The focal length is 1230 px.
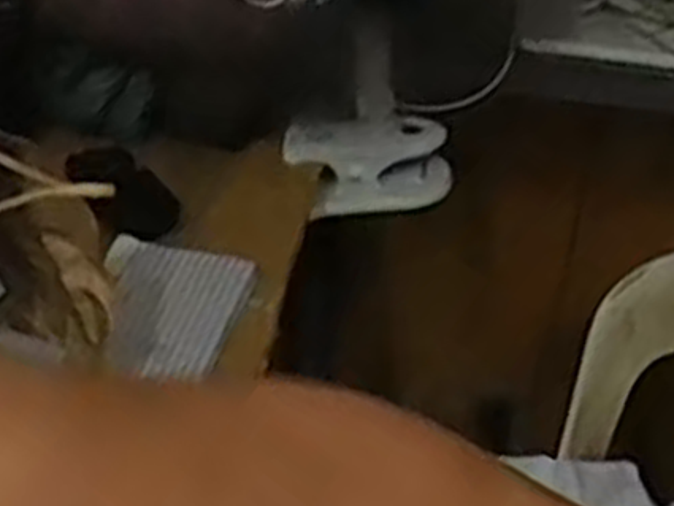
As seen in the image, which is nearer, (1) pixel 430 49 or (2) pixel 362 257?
(1) pixel 430 49

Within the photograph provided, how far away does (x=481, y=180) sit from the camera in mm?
1210

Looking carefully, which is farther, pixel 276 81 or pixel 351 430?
pixel 276 81

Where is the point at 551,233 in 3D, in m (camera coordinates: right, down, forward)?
(0.224, -0.020, 1.310)

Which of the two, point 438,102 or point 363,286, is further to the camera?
point 363,286

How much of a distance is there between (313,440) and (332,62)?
722 mm

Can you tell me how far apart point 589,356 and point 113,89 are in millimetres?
466

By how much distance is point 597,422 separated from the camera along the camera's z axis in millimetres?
1102

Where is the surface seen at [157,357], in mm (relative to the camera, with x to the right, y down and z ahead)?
(-110, 64, 751)

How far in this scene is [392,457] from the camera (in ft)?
0.939

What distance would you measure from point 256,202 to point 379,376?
552mm

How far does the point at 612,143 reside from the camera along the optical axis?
1103 mm

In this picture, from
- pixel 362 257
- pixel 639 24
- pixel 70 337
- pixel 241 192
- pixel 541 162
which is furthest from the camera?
pixel 362 257

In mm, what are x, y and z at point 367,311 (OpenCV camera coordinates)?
(33, 65, 1366)

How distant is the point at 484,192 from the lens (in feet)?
4.038

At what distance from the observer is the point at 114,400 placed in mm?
251

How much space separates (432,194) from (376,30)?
0.154 meters

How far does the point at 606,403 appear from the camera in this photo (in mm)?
1094

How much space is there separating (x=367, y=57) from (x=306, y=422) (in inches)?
27.92

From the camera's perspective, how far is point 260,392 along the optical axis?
0.901 ft

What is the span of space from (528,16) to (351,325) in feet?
1.366

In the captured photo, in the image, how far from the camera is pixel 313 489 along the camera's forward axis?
0.875ft

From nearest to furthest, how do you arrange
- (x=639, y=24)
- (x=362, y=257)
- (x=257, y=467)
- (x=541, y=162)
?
1. (x=257, y=467)
2. (x=639, y=24)
3. (x=541, y=162)
4. (x=362, y=257)
